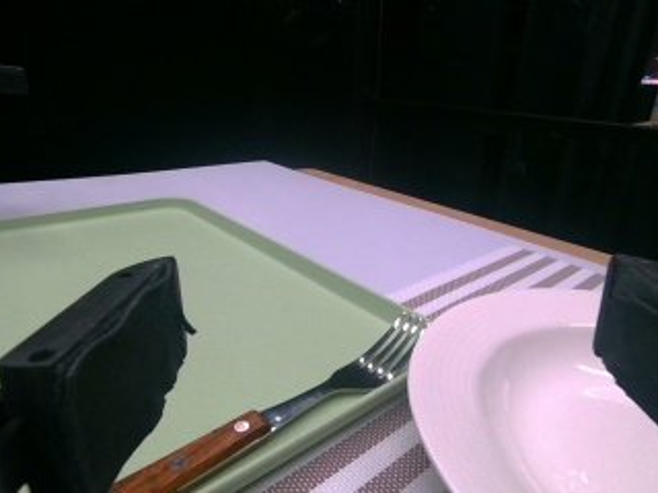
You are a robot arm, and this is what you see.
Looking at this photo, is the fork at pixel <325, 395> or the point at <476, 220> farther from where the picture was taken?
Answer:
I'd go with the point at <476, 220>.
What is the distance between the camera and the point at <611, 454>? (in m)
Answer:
0.178 m from the camera.
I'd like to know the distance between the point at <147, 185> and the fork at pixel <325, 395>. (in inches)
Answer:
They're about 19.4 in apart.
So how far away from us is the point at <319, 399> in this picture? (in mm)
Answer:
211 mm from the camera.
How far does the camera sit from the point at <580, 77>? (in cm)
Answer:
Depth: 155.0 cm.
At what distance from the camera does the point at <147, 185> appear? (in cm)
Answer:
Roughly 61.4 cm.
